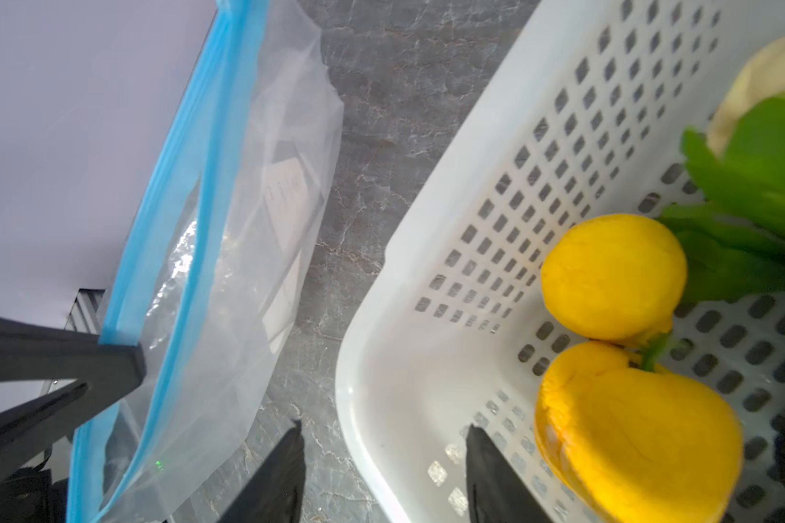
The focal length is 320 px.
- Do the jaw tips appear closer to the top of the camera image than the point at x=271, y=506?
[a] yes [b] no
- a
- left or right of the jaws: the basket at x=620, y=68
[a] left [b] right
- b
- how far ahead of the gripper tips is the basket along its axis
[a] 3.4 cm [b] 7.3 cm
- b
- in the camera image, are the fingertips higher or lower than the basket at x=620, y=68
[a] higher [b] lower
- b
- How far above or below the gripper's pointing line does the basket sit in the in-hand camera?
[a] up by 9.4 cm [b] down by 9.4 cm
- a
